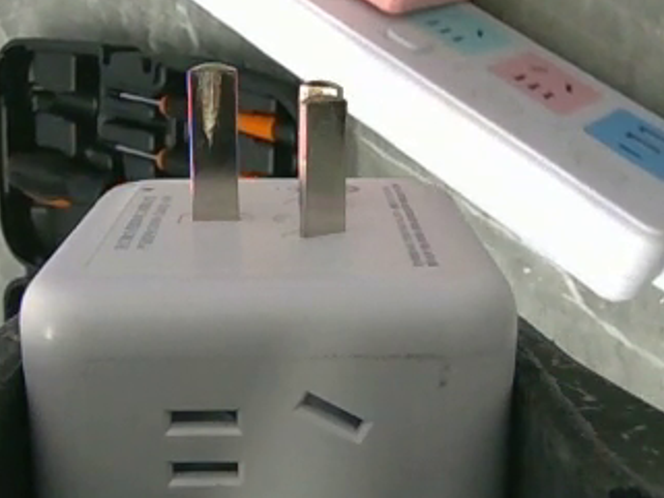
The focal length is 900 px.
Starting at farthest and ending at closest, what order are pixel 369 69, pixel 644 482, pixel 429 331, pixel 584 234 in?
pixel 369 69
pixel 584 234
pixel 429 331
pixel 644 482

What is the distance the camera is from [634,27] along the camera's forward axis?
33.0cm

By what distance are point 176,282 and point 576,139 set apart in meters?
0.221

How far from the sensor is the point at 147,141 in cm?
47.7

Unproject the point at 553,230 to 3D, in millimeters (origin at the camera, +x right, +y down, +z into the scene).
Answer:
(70, -6, 284)

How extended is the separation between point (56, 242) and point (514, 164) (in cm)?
36.0

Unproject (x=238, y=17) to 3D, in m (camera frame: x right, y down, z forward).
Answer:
(-0.036, -0.091, 0.344)

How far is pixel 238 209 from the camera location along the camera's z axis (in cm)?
12.2

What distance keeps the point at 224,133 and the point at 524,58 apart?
0.237m

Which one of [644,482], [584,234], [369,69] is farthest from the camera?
[369,69]

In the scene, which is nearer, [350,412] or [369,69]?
[350,412]

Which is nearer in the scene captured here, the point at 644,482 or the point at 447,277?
the point at 644,482

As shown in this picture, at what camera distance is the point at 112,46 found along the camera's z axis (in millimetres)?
478

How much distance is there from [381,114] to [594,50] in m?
0.094

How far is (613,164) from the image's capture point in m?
0.289

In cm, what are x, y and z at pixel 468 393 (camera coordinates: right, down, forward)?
(1.5, 1.6, 10.2)

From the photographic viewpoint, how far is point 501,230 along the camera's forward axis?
15.10 inches

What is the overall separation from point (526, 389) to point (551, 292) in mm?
281

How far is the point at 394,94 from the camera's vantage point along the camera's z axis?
307 millimetres

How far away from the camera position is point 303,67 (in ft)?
1.083

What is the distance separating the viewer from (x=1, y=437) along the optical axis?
0.327 feet

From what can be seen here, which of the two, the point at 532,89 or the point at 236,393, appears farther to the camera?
the point at 532,89

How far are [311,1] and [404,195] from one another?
0.207 meters
